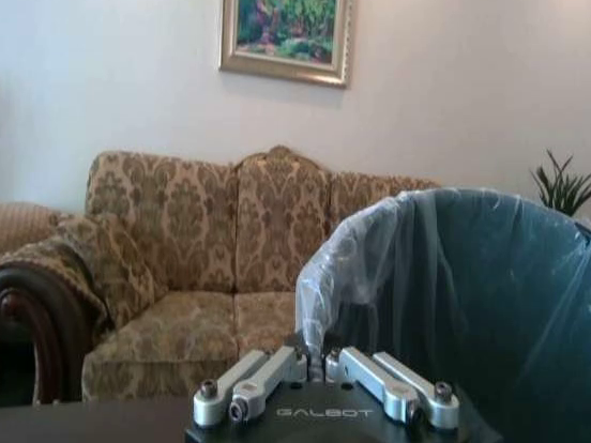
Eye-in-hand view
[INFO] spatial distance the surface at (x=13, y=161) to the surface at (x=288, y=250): 1.6 meters
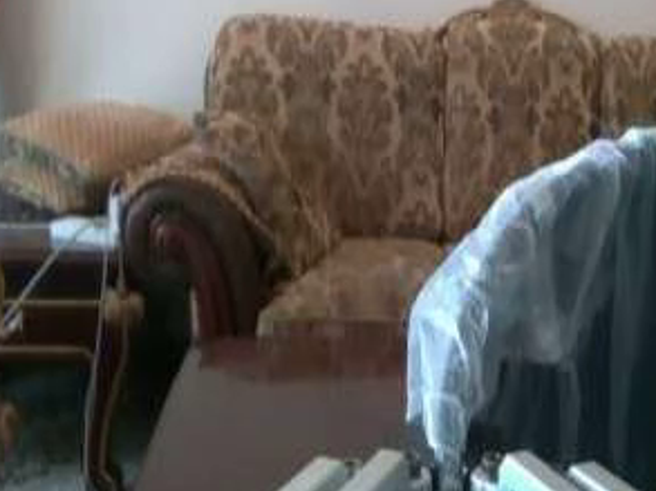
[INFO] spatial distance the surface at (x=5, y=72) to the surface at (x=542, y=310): 2.7 meters
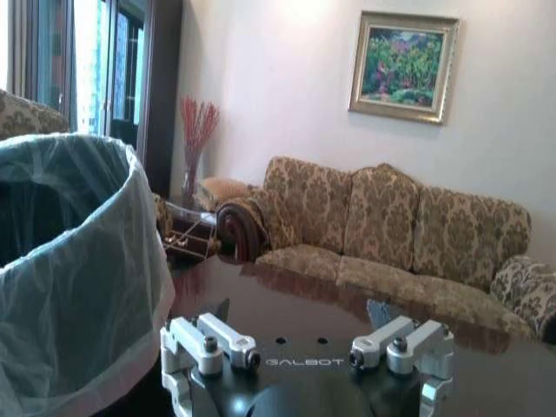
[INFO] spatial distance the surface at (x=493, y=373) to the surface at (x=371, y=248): 1.4 meters
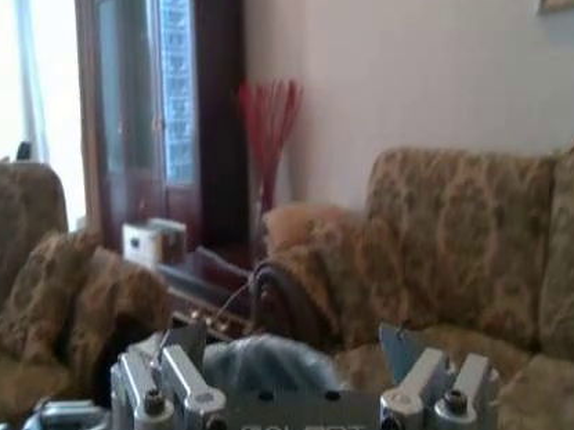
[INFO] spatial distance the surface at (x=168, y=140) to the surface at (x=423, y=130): 1.8 meters
